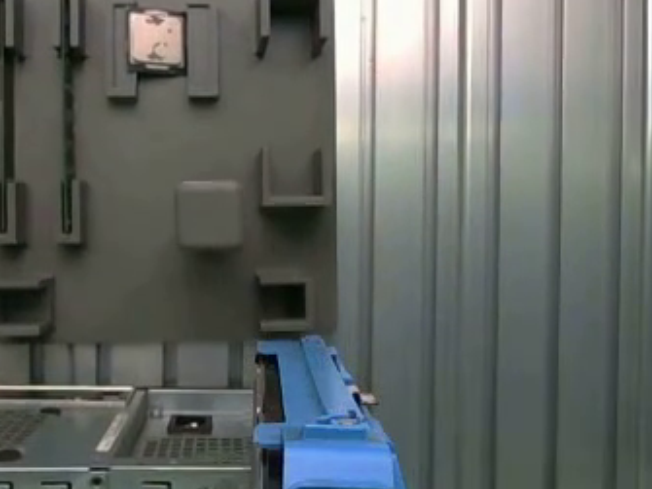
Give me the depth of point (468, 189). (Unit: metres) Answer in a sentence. It's about 0.483 metres away.
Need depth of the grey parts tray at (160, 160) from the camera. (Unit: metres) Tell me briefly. Looks like 0.449 metres.
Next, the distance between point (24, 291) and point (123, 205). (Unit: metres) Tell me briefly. Around 0.075 metres, point to point.
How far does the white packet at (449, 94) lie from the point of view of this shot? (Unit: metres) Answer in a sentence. I'd need a view that shows the white packet, and this one doesn't.
